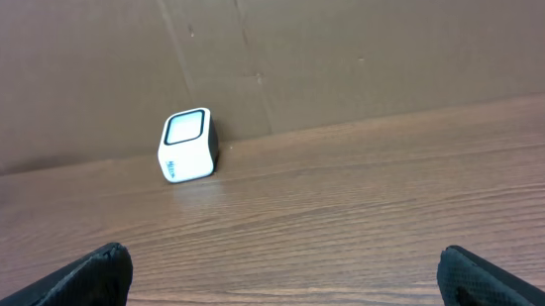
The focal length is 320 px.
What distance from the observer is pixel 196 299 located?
330 mm

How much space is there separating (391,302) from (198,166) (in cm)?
37.5

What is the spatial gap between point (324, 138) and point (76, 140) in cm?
58.9

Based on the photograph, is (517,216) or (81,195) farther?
(81,195)

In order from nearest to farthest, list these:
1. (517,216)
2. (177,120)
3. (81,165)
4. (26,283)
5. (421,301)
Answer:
(421,301) → (517,216) → (26,283) → (177,120) → (81,165)

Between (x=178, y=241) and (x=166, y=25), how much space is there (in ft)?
1.293

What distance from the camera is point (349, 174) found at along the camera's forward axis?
45.4 cm

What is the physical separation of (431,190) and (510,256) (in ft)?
0.377

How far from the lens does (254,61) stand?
592 millimetres

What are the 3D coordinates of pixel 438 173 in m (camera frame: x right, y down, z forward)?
(0.213, 0.027, 0.404)

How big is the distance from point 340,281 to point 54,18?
70.1cm

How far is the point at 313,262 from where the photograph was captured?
33.0 cm

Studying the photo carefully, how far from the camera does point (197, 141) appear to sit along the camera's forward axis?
0.547m

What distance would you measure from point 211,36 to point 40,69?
0.402 meters

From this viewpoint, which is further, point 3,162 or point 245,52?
point 3,162

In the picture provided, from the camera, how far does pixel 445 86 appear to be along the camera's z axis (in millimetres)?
544

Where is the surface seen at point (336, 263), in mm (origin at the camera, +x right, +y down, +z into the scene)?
(64, 110, 321)

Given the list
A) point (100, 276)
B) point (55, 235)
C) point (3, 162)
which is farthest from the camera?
point (3, 162)

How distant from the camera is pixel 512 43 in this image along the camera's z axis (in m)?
0.489

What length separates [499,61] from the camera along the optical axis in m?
0.507

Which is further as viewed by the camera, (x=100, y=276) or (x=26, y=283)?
(x=26, y=283)

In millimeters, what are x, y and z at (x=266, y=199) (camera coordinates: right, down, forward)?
(-8, 65, 454)

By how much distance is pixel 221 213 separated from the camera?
0.453m
